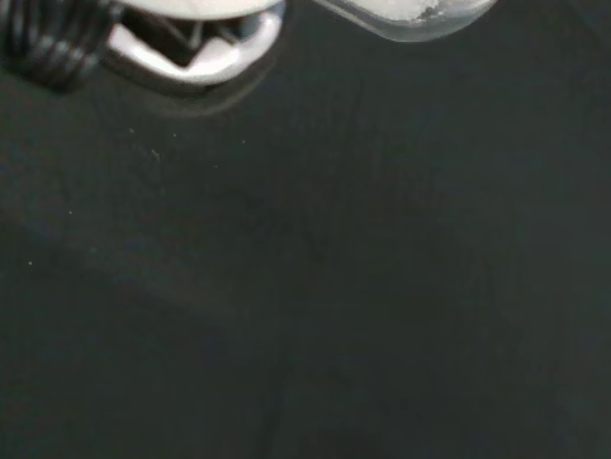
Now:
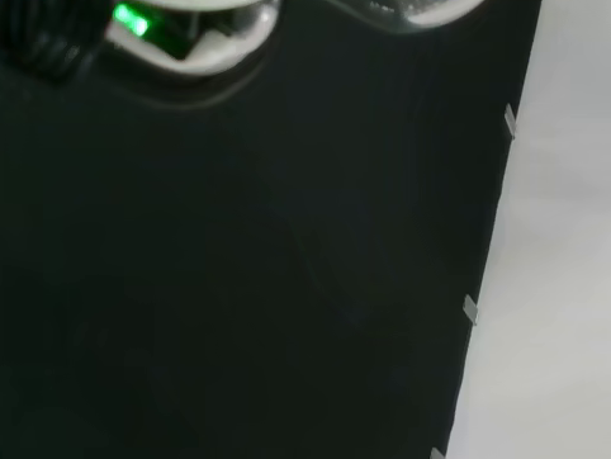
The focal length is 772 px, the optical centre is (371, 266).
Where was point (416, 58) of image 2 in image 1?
[587, 78]
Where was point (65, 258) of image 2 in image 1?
[270, 323]
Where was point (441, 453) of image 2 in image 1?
out of view
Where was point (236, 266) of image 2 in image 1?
[439, 312]
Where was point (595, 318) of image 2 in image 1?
out of view
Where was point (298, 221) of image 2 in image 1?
[494, 258]
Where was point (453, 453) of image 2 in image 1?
out of view
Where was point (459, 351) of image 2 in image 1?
out of view
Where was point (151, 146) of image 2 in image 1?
[331, 209]
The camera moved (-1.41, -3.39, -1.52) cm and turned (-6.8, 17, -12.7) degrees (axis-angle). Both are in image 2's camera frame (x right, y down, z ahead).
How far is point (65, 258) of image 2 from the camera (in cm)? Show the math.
Match in image 1: (270, 323)
Lens distortion: small
Without the rotation = (270, 323) rotated by (6.8, -17, 12.7) degrees = (21, 180)
Parallax in y = 180 - 258 = -78 px
Pixels from centre = 180 - 266 = -86 px
Depth = (focal length · move down - pixels from centre · move ahead) / parallax = (772 · (-3.39) - (-86) · (-1.52)) / (-78) = (-2617.08 - 130.72) / (-78) = -2747.8 / (-78) = 35.2 cm
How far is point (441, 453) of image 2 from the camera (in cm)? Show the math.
Match in image 1: out of view, so can't triangulate
Estimated depth ≈ 77.5 cm
